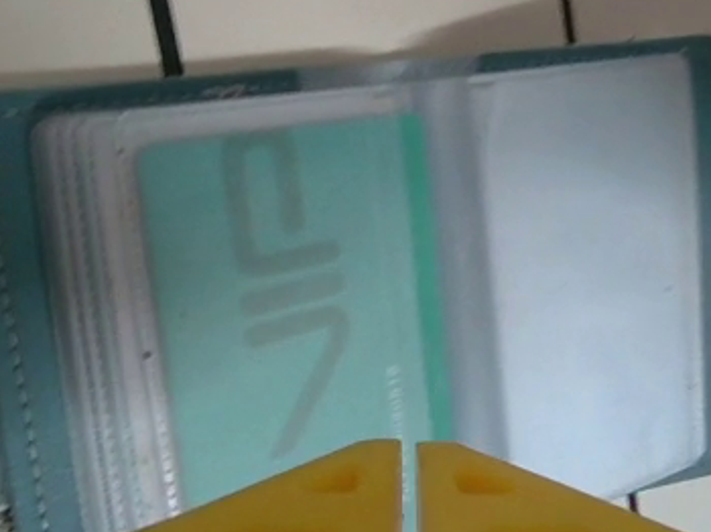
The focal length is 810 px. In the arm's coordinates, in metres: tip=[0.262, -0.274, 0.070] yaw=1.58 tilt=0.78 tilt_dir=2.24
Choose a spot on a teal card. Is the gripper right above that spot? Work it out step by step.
Teal card: at (291, 303)
Spot straight below the gripper: (222, 387)
Gap right in the picture ≈ 0.012 m
Gap up in the picture ≈ 0.013 m
Picture right, in the arm's axes = (cos(yaw), sin(yaw)) = (cos(1.58), sin(1.58)) = (-0.009, 1.000)
Picture up, in the arm's axes = (-sin(yaw), cos(yaw)) = (-1.000, -0.009)
Move = gap right × picture right + gap up × picture up = 0.012 × (-0.009, 1.000) + 0.013 × (-1.000, -0.009) = (-0.013, 0.012) m
New position = tip + move = (0.262, -0.274) + (-0.013, 0.012) = (0.249, -0.262) m
Length of the move = √((-0.013)² + 0.012²) = 0.018 m
Lined up (within 0.02 m)? 0.018 < 0.02, so yes
